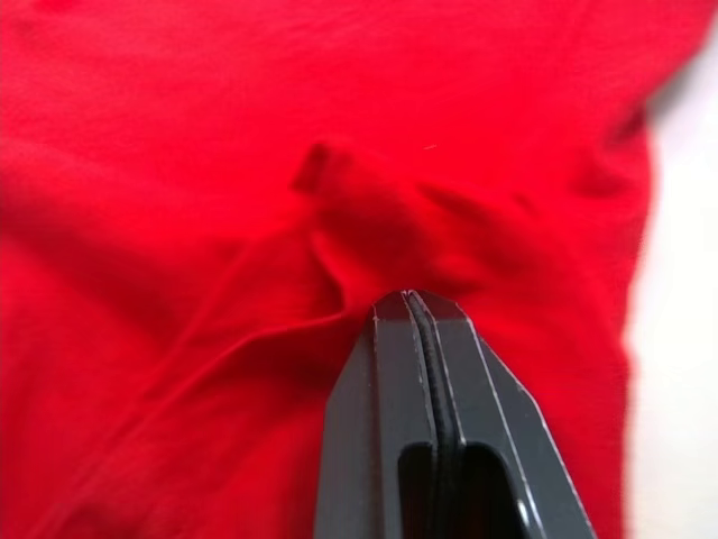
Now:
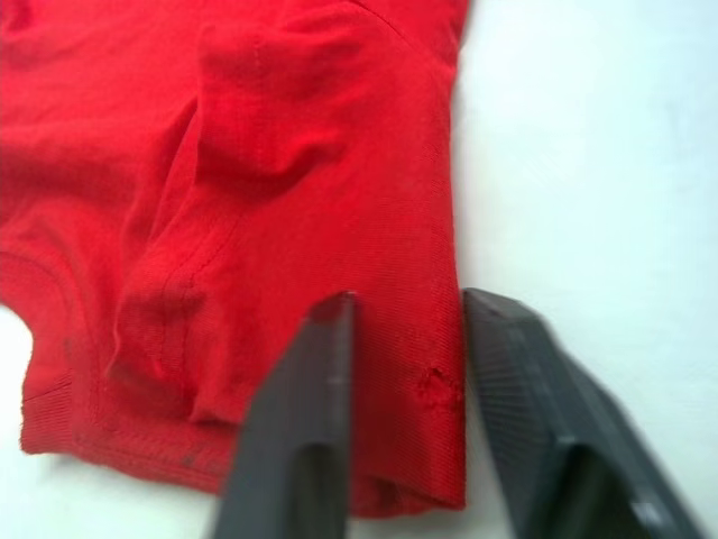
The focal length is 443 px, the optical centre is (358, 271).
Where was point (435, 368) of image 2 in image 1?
out of view
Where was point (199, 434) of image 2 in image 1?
out of view
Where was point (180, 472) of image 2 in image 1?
out of view
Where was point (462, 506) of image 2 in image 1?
out of view
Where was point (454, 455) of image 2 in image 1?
out of view
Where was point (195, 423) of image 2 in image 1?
out of view
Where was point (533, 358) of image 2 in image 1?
on the gripper
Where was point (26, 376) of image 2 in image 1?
out of view
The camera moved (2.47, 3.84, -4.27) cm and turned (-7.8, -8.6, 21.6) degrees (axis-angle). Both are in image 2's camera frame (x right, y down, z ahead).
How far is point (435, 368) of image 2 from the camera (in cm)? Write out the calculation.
Match in image 1: out of view, so can't triangulate
Depth by eye ≈ 8.7 cm
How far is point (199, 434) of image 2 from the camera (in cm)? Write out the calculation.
Match in image 1: out of view, so can't triangulate
Depth by eye ≈ 9.7 cm
